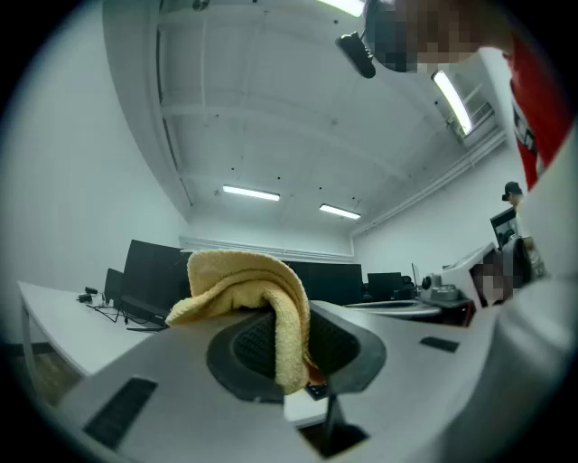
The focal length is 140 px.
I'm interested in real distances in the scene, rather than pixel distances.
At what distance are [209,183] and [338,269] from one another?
3686mm

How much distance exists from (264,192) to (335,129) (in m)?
1.799

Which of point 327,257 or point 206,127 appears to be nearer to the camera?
point 206,127

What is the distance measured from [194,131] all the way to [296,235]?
362.7 cm

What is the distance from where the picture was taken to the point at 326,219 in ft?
14.846

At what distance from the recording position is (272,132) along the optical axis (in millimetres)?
2122

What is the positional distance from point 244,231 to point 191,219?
1.648 metres

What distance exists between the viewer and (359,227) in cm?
424.6

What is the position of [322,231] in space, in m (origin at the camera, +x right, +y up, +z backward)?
(1.067, 0.025, -4.444)

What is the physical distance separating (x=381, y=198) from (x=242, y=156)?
12.622ft

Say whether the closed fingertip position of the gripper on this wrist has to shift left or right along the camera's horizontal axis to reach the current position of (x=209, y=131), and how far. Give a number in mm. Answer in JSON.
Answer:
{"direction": "left", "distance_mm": 1522}

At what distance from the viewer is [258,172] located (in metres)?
2.939

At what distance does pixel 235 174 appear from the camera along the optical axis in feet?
9.753

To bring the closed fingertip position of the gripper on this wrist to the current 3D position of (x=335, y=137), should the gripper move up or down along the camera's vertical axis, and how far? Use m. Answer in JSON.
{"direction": "up", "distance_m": 1.783}

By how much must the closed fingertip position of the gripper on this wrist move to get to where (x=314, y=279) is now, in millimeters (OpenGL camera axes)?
(122, -207, -598)

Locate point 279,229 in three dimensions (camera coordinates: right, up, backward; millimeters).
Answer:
(-338, 78, -4077)

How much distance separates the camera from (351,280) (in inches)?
29.50

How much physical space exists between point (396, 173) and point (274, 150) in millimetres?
2836

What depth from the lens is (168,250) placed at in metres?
0.555

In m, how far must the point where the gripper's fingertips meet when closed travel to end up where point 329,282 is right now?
0.683

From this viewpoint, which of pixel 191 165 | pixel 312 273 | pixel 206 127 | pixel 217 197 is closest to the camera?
pixel 312 273

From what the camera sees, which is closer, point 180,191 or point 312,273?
point 312,273

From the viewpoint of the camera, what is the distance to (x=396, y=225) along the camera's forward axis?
3.126 m

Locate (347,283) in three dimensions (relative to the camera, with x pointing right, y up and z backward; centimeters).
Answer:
(33.2, -30.4, -73.8)

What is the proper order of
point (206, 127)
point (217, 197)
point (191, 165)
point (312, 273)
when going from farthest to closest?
point (217, 197), point (191, 165), point (206, 127), point (312, 273)

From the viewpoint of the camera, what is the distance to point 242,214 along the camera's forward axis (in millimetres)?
3926

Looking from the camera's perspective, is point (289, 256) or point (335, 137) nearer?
point (335, 137)
